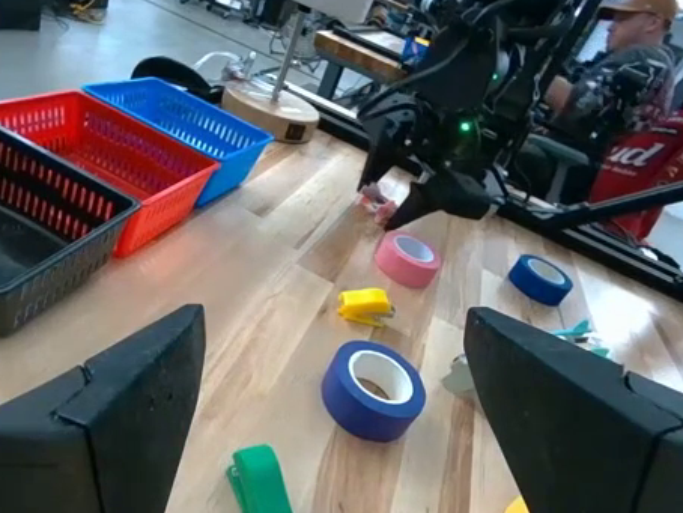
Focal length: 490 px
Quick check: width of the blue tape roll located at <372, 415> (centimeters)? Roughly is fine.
6 cm
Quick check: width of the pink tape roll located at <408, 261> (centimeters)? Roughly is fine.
6 cm
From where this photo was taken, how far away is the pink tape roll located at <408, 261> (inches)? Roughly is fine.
18 in
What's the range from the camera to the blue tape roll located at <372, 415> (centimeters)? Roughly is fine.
28 cm
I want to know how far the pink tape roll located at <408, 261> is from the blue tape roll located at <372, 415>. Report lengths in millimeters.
200 mm
